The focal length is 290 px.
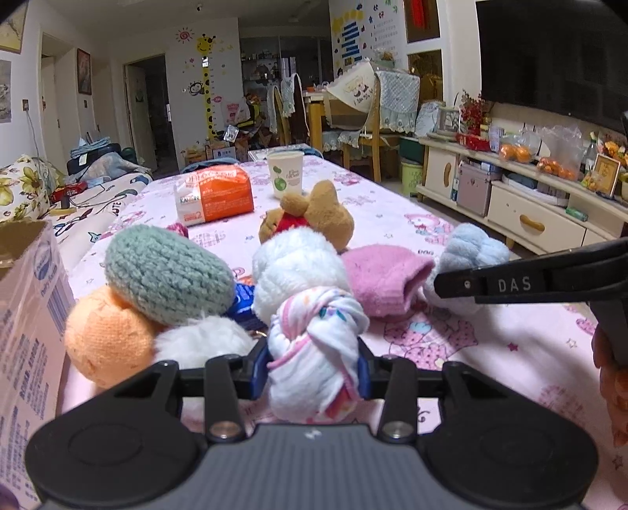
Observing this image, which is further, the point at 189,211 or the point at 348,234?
the point at 189,211

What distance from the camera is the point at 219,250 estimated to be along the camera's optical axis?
12.56 inches

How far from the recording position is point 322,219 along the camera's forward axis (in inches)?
9.94

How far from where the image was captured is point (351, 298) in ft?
0.406

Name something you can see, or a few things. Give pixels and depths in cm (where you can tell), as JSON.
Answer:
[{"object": "cardboard box", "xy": [28, 314]}, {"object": "orange package", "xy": [214, 194], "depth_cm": 38.3}, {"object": "green knitted ball", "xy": [165, 275], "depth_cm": 14.2}, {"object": "knotted white patterned cloth", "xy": [316, 345], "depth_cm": 11.0}, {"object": "orange ball", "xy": [106, 334], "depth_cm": 12.8}, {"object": "paper cup", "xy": [285, 173], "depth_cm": 44.5}]

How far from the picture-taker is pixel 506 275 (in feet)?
0.413

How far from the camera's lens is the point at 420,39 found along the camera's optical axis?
4.422 feet

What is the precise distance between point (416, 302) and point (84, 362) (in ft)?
0.763

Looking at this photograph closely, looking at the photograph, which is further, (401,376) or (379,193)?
(379,193)

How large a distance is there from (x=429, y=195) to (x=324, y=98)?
35.12 inches

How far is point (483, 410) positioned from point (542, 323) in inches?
7.41

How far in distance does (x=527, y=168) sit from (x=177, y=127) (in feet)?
12.030

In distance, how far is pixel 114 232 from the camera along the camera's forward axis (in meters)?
0.418

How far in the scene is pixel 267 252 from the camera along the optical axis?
6.18 inches

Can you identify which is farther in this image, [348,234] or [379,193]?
[379,193]

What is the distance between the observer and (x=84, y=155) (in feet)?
4.097

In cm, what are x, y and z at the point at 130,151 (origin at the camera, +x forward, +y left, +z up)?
(139.5, 108.5, 74.2)

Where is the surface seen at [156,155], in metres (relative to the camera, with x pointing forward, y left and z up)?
(3.763, 2.362, 1.829)
